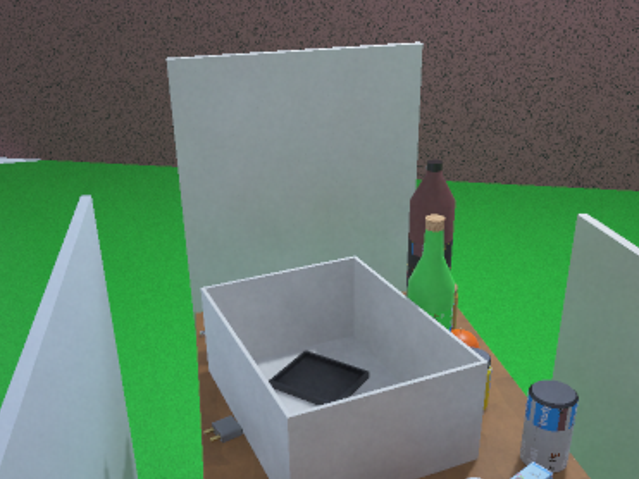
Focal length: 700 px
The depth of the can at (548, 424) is ninety-seven centimetres.
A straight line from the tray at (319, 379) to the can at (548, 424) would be forty centimetres long.
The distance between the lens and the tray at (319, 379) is one hundred twenty-two centimetres.
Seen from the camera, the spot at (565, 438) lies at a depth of ninety-nine centimetres.
